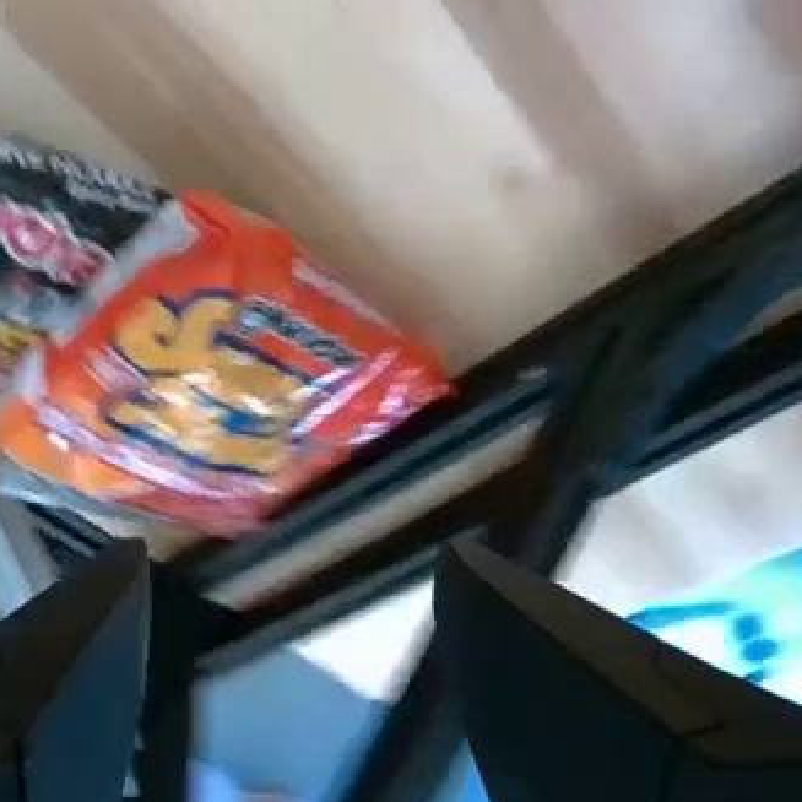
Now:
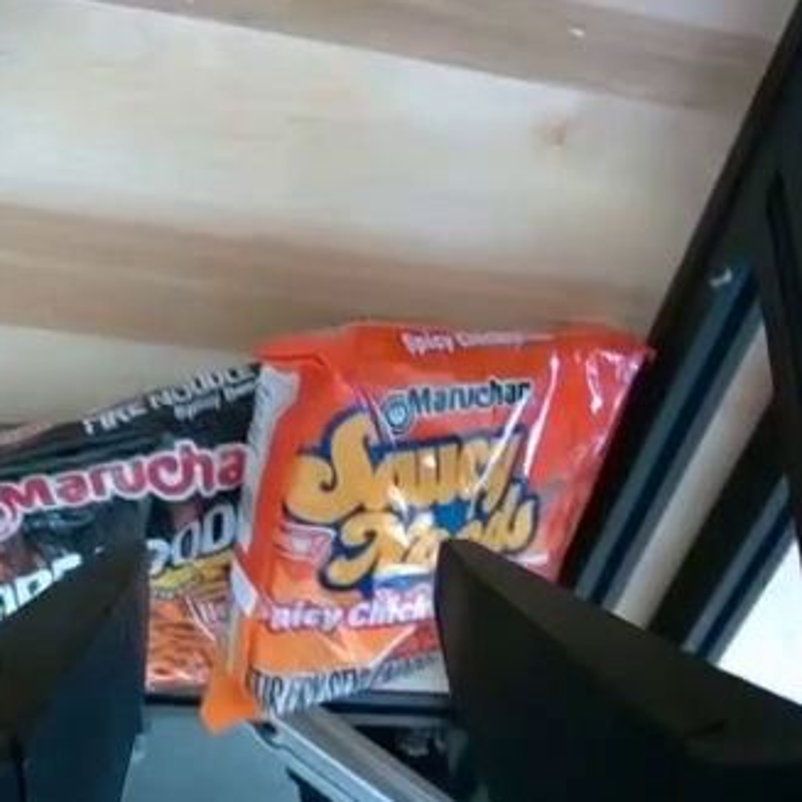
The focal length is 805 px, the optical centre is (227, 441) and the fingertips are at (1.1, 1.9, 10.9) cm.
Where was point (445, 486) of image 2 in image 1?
[243, 395]
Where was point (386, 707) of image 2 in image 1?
[72, 527]
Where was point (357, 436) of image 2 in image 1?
[213, 316]
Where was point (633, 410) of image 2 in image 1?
[409, 425]
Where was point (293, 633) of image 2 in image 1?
[50, 435]
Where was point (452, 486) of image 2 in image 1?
[248, 399]
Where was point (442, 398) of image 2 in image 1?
[291, 328]
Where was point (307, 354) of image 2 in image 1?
[221, 224]
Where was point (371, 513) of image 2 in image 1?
[178, 381]
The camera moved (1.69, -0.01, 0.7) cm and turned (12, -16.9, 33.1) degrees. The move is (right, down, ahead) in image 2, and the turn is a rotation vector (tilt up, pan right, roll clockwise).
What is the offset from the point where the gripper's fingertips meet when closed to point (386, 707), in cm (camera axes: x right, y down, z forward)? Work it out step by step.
Same point in image 1: (72, 527)
Lens distortion: small
Corrected for the turn = (72, 527) rotated by (-12, 16.9, -33.1) degrees = (423, 702)
Disparity in x = 423 - 386 = 37 px
Pixels from centre = 423 - 227 = 196 px
Depth = (focal length * move right - pixels from centre * move ahead) / disparity = (805 * 1.69 - 196 * 0.7) / 37 = (1360.45 - 137.2) / 37 = 1223.25 / 37 = 33.1 cm
Right of the camera = (x - centre x) * depth / focal length = (386 - 227) * 33.1 / 805 = 6.5 cm
Down from the camera = (y - centre y) * depth / focal length = (707 - 441) * 33.1 / 805 = 10.9 cm
From the fingertips = (right, down, depth) - fingertips = (6.5, 10.9, 33.1) - (1.1, 1.9, 10.9) = (5.4, 9.0, 22.2) cm
Between the fingers? no
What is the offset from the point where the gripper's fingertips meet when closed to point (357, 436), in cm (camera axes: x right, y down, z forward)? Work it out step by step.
Same point in image 1: (213, 316)
Lens distortion: small
Corrected for the turn = (213, 316) rotated by (-12, 16.9, -33.1) degrees = (422, 436)
Disparity in x = 422 - 357 = 65 px
Pixels from centre = 422 - 227 = 195 px
Depth = (focal length * move right - pixels from centre * move ahead) / disparity = (805 * 1.69 - 195 * 0.7) / 65 = (1360.45 - 136.5) / 65 = 1223.95 / 65 = 18.8 cm
Right of the camera = (x - centre x) * depth / focal length = (357 - 227) * 18.8 / 805 = 3.0 cm
Down from the camera = (y - centre y) * depth / focal length = (436 - 441) * 18.8 / 805 = -0.1 cm
From the fingertips = (right, down, depth) - fingertips = (3.0, -0.1, 18.8) - (1.1, 1.9, 10.9) = (1.9, -2.0, 7.9) cm
Between the fingers? no
